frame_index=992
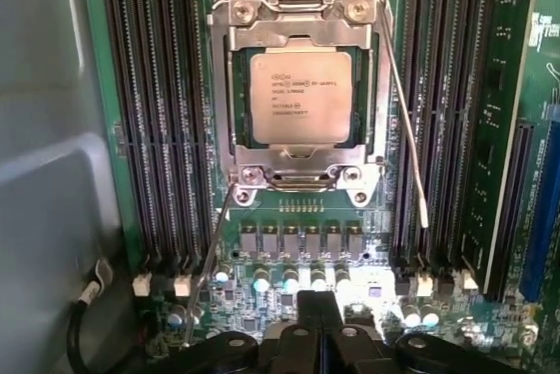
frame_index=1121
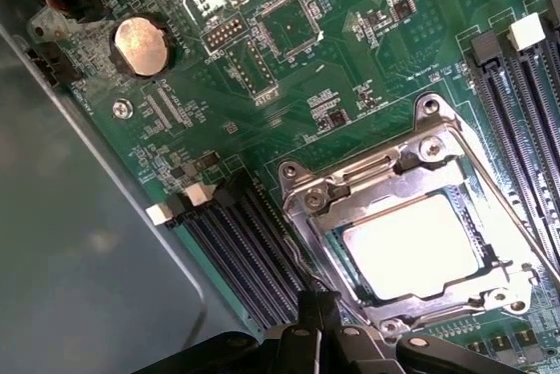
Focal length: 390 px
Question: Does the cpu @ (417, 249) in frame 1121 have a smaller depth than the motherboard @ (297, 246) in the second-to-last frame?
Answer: Yep

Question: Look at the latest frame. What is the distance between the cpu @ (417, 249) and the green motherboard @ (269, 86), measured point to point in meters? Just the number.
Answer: 0.083

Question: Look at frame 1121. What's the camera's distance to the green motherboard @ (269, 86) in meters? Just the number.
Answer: 0.141

